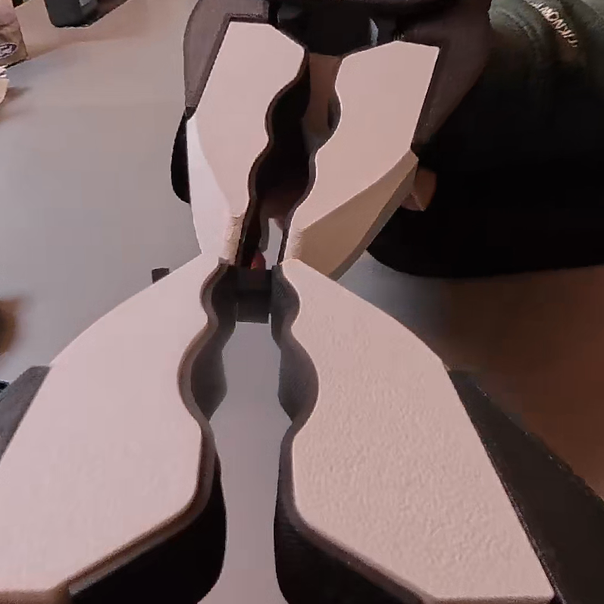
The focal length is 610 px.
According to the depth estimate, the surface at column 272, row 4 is 19.8 cm from the camera.
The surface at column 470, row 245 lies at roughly 30.2 cm from the camera.
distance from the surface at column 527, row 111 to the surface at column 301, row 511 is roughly 28.9 cm
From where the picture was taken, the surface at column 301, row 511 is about 7.2 cm away.
